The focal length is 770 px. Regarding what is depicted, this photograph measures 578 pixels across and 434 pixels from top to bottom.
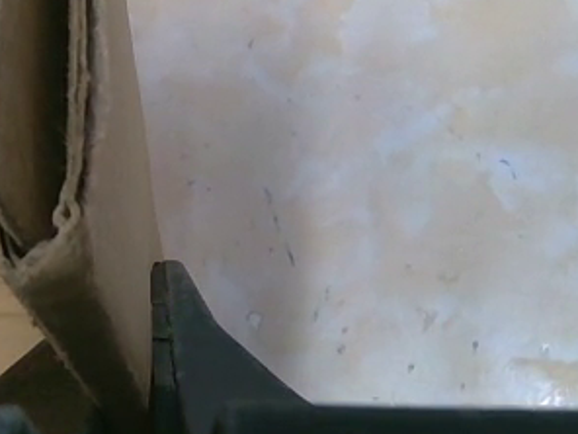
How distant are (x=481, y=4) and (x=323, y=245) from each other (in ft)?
0.275

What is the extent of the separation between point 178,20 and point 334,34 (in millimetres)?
49

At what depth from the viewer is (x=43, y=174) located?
67mm

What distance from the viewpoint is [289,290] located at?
226 mm

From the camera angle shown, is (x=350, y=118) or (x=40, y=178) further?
(x=350, y=118)

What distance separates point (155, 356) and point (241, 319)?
0.131 meters

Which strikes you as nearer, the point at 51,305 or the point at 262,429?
the point at 262,429

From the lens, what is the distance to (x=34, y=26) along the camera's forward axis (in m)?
0.068

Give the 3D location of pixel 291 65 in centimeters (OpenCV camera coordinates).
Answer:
(0.0, -4.6, 23.5)

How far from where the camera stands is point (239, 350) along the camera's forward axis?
100mm

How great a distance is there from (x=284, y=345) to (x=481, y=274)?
0.058 metres

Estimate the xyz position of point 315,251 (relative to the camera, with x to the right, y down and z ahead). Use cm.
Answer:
(0.7, 1.0, 22.7)

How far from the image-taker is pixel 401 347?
0.728ft

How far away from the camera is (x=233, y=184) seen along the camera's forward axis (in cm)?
23.2

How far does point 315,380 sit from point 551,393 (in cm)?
6.2

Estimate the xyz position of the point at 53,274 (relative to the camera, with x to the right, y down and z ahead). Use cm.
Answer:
(-1.9, 0.5, 6.1)

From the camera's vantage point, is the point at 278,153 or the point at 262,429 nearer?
the point at 262,429

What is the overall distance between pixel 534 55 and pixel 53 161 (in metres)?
0.188

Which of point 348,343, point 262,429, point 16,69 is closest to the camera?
point 262,429

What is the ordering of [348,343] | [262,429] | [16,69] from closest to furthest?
[262,429] < [16,69] < [348,343]

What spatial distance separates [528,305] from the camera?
22.1cm

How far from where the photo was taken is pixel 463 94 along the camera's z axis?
0.230m

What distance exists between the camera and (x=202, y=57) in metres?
0.237
